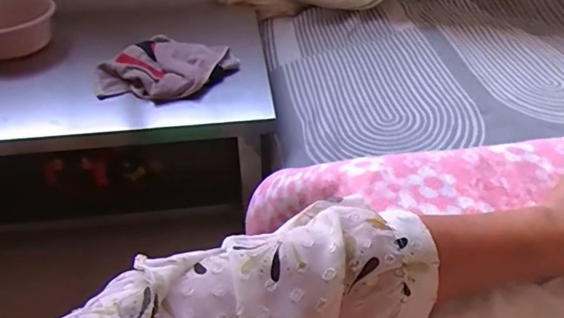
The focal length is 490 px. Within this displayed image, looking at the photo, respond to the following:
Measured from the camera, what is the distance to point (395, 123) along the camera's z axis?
1000 mm

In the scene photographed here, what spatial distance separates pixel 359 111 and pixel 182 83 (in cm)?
38.8

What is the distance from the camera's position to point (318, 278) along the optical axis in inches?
11.17

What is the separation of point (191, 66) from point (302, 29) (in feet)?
1.42

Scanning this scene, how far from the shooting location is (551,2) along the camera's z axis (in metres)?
1.41

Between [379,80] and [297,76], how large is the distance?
20.0cm

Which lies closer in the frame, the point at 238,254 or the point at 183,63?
the point at 238,254

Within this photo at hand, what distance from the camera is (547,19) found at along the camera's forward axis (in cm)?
136.6

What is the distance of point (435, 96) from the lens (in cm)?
106.5

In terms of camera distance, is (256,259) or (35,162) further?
(35,162)

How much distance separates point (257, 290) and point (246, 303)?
0.035 ft

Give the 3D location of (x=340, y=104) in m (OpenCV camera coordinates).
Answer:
(0.131, -0.122, 1.094)

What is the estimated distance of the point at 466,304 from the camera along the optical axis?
0.36 meters

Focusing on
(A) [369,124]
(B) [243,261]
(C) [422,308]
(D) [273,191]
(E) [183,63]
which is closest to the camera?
(B) [243,261]

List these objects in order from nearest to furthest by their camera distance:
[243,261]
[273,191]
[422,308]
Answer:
1. [243,261]
2. [422,308]
3. [273,191]

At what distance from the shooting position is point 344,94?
1126mm

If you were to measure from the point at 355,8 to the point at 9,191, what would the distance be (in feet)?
3.41

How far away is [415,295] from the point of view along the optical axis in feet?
1.02

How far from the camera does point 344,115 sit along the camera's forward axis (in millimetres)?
1050

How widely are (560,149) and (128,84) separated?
2.896 feet

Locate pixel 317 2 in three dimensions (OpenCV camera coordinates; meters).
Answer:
(0.107, -0.466, 1.466)

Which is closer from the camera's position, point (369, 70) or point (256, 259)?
point (256, 259)

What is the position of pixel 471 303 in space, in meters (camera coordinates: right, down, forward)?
(0.138, 0.106, 0.357)
